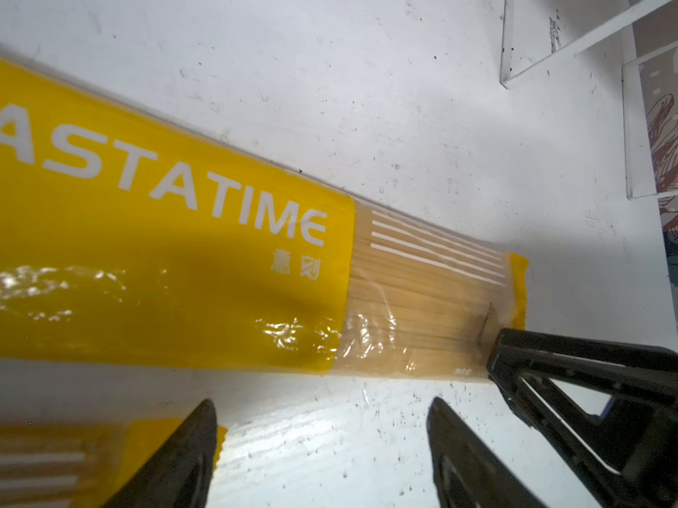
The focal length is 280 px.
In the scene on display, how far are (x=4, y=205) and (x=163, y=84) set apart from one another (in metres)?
0.076

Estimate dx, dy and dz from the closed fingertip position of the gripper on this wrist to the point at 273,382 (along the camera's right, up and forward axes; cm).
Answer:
(-2.4, -0.9, 4.2)

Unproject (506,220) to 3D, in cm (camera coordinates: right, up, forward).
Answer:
(14.1, 2.7, 25.3)

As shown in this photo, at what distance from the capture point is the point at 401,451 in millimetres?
173

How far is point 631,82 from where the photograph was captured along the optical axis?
46.9 cm

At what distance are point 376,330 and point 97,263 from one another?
0.115 m

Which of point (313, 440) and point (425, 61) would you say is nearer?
point (313, 440)

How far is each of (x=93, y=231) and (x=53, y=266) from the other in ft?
0.044

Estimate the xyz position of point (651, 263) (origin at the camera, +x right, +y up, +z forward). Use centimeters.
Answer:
(43.4, -1.2, 43.0)

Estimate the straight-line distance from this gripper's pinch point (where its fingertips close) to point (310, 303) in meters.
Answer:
0.042

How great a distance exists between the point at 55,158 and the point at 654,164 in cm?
78.7

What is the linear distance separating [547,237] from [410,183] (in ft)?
0.579

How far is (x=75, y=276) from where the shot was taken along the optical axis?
81 mm

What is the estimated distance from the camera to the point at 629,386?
12.8 centimetres

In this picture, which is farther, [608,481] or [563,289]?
[563,289]

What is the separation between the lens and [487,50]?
0.264 meters

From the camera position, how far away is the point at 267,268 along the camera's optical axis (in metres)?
0.116

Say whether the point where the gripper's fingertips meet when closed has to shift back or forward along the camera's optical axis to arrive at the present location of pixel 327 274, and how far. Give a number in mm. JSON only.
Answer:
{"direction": "forward", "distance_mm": 36}

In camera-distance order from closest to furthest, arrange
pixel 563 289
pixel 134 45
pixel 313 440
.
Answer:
pixel 134 45 → pixel 313 440 → pixel 563 289

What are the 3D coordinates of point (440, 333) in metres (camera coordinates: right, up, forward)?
(0.056, -0.041, 0.164)

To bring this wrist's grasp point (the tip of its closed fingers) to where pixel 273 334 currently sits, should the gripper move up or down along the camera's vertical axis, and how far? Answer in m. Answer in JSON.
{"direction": "up", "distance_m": 0.018}

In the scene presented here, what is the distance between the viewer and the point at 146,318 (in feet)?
0.299

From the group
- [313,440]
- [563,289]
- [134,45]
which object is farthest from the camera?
[563,289]

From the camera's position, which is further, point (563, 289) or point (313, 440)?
point (563, 289)

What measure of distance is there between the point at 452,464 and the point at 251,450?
9.0 cm

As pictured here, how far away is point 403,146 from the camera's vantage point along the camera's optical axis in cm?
19.7

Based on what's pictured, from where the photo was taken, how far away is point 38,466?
3.16 inches
